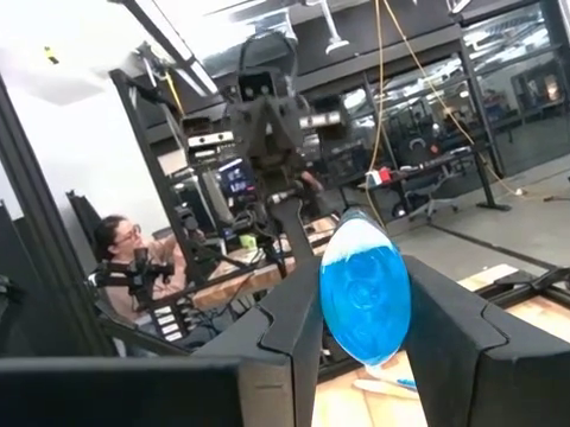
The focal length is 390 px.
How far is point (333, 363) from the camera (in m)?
0.664
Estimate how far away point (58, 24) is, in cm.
259.3
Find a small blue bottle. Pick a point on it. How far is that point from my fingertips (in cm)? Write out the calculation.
Where the fingertips would meet: pixel (366, 275), depth ≈ 10.9 cm
Small blue bottle: pixel (363, 280), depth ≈ 8.6 cm
Forward = object depth - fingertip depth = 8.6 - 10.9 = -2.3 cm
Right of the fingertips ≈ -0.3 cm
Down from the fingertips ≈ -0.3 cm
Total distance = √(forward² + right² + down²) = √((-2.3)² + (-0.3)² + (-0.3)²) = 2.3 cm
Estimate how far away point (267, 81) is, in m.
0.410
